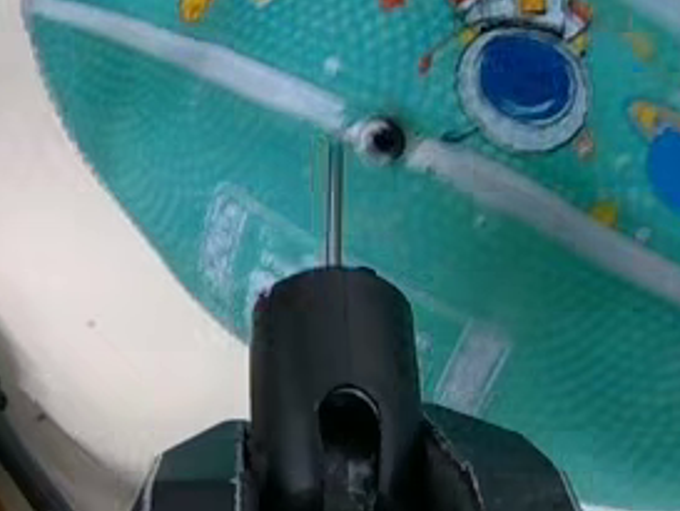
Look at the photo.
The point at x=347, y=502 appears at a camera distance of 9 cm.
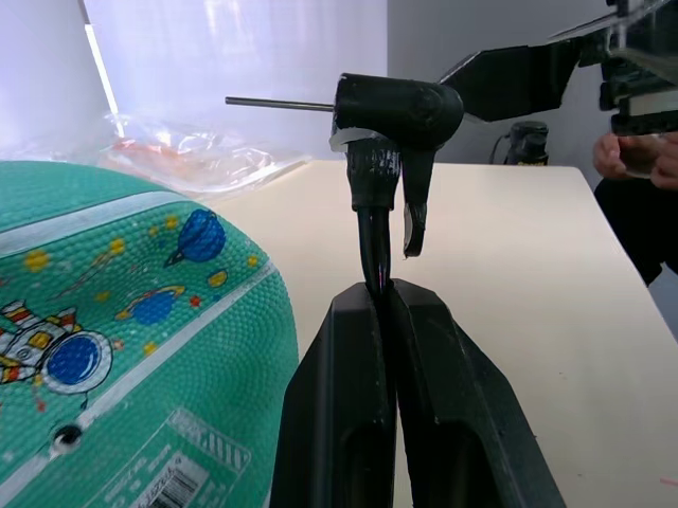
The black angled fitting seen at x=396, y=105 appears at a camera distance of 9 cm.
